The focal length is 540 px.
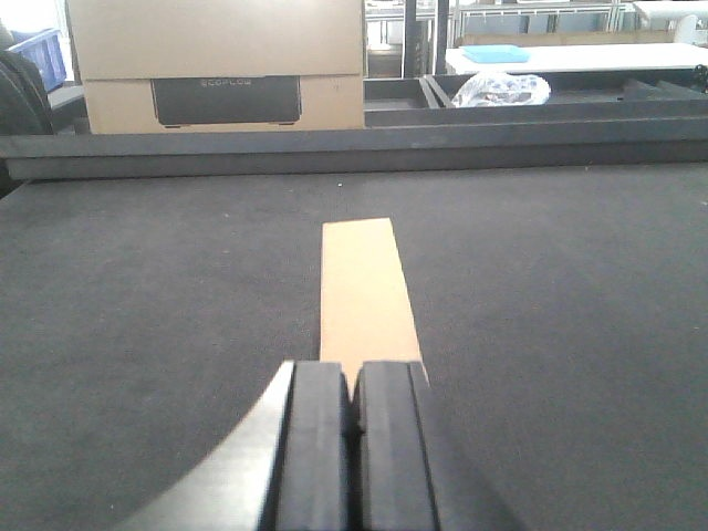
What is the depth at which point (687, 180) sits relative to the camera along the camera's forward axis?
2.866ft

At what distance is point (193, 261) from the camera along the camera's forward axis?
2.257 ft

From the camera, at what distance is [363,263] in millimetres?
372

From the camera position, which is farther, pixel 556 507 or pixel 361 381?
pixel 556 507

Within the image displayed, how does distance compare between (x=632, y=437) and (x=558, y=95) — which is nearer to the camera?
(x=632, y=437)

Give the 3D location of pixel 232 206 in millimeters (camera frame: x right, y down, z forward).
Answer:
(-165, -53, 835)

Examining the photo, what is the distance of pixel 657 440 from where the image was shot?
1.368 feet

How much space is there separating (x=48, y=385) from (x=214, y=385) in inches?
5.86

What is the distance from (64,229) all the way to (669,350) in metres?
0.755

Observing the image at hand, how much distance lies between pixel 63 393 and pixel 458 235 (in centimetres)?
49.0

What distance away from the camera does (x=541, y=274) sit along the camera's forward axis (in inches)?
25.06

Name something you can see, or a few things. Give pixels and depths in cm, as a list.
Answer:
- package (363, 293): 33.8 cm
- crumpled plastic bag (503, 89): 160.1 cm
- dark panel (221, 83): 90.5 cm

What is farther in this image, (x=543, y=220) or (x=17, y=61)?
(x=17, y=61)

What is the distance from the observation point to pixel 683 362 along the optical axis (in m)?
0.495

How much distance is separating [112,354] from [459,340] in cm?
33.3

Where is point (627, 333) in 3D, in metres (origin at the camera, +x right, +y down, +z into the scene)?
(0.275, 0.089, 0.534)

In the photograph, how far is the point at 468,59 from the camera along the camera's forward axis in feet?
7.267

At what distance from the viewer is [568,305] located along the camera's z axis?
1.898ft
